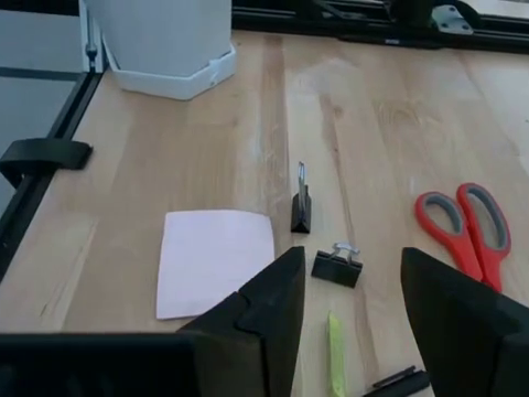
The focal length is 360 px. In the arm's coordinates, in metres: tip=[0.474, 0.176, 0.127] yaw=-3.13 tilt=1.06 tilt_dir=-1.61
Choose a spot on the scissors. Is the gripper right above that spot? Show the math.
Scissors: at (478, 258)
Going straight down, the gripper lands at: (315, 373)
Error right in the picture ≈ 0.124 m
Error up in the picture ≈ 0.086 m
Picture right, in the arm's axes = (cos(yaw), sin(yaw)) = (cos(-3.13), sin(-3.13)) = (-1.000, -0.012)
Picture up, in the arm's axes = (-sin(yaw), cos(yaw)) = (0.012, -1.000)
Move = error right × picture right + error up × picture up = 0.124 × (-1.000, -0.012) + 0.086 × (0.012, -1.000) = (-0.123, -0.087) m
New position = tip + move = (0.474, 0.176) + (-0.123, -0.087) = (0.351, 0.089) m
Distance to move = √((-0.123)² + (-0.087)²) = 0.151 m
Lined up (within 0.02 m)? 0.151 ≥ 0.02, so no
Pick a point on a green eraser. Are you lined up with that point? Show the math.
Green eraser: at (336, 369)
Going straight down, the gripper lands at: (315, 373)
Error right in the picture ≈ 0.012 m
Error up in the picture ≈ 0.002 m
Picture right, in the arm's axes = (cos(yaw), sin(yaw)) = (cos(-3.13), sin(-3.13)) = (-1.000, -0.012)
Picture up, in the arm's axes = (-sin(yaw), cos(yaw)) = (0.012, -1.000)
Move = error right × picture right + error up × picture up = 0.012 × (-1.000, -0.012) + 0.002 × (0.012, -1.000) = (-0.012, -0.002) m
New position = tip + move = (0.474, 0.176) + (-0.012, -0.002) = (0.462, 0.174) m
Distance to move = √((-0.012)² + (-0.002)²) = 0.012 m
Lined up (within 0.02 m)? 0.012 < 0.02, so yes
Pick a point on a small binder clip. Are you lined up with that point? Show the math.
Small binder clip: at (336, 269)
Going straight down, the gripper lands at: (315, 373)
Error right in the picture ≈ 0.013 m
Error up in the picture ≈ 0.064 m
Picture right, in the arm's axes = (cos(yaw), sin(yaw)) = (cos(-3.13), sin(-3.13)) = (-1.000, -0.012)
Picture up, in the arm's axes = (-sin(yaw), cos(yaw)) = (0.012, -1.000)
Move = error right × picture right + error up × picture up = 0.013 × (-1.000, -0.012) + 0.064 × (0.012, -1.000) = (-0.012, -0.064) m
New position = tip + move = (0.474, 0.176) + (-0.012, -0.064) = (0.462, 0.112) m
Distance to move = √((-0.012)² + (-0.064)²) = 0.065 m
Lined up (within 0.02 m)? 0.065 ≥ 0.02, so no
